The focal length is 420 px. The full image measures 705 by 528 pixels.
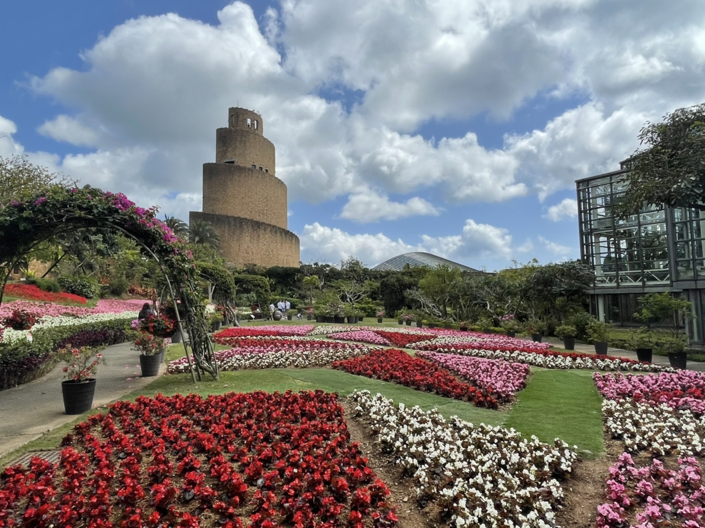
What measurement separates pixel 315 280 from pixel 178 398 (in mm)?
29168

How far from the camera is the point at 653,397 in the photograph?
602 cm

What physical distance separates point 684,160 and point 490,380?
255 inches

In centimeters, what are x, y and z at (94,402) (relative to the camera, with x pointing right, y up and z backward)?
(-386, -208, -633)

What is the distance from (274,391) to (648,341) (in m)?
9.11

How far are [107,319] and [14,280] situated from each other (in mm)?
14454

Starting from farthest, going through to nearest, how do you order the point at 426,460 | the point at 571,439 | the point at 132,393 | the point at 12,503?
the point at 132,393 > the point at 571,439 > the point at 426,460 > the point at 12,503

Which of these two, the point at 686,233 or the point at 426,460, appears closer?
the point at 426,460

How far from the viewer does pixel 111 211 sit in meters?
6.89

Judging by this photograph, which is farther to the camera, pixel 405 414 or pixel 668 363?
pixel 668 363

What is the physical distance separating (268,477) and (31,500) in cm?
167

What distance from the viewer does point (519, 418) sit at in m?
5.19

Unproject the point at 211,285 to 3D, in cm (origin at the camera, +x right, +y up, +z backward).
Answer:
(-669, -101, -2008)

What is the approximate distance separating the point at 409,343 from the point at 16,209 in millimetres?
10305

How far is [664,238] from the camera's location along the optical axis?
65.9ft

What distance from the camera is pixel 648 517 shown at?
2926mm

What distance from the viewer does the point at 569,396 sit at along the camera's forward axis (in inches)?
248

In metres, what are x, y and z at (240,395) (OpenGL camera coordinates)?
(-1.54, -1.81, -5.82)

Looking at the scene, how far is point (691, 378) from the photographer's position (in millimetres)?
7066

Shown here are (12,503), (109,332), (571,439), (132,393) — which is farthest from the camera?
(109,332)

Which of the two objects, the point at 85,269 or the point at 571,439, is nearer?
the point at 571,439

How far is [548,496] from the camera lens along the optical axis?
126 inches

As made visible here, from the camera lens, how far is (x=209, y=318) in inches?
400
